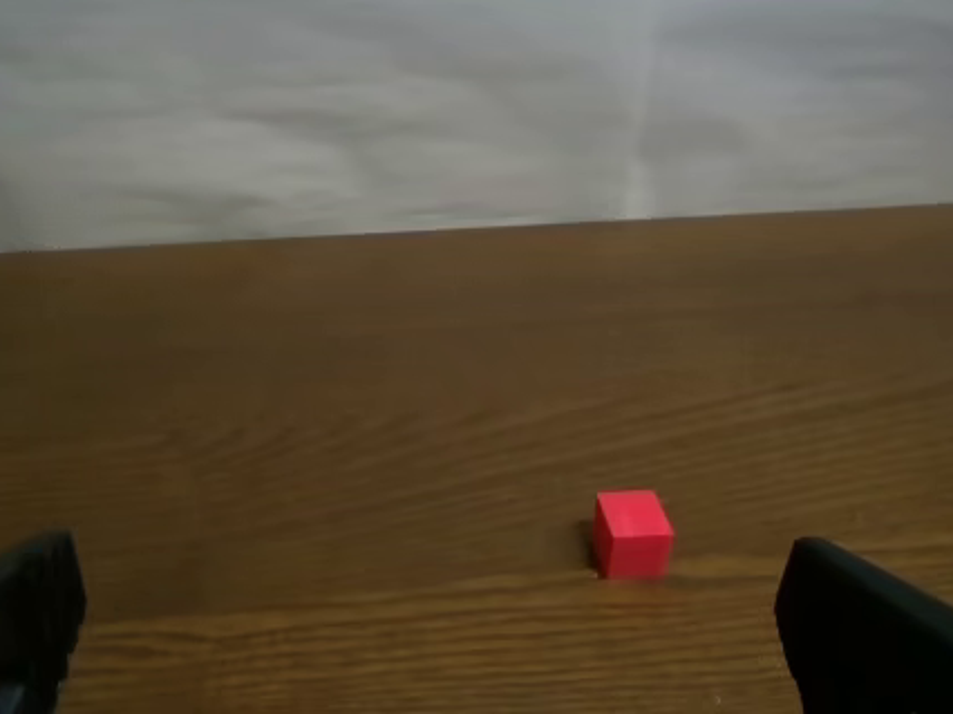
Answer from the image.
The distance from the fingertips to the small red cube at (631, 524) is 236 millimetres.
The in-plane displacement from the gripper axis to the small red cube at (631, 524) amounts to 79 millimetres right and 144 millimetres down.
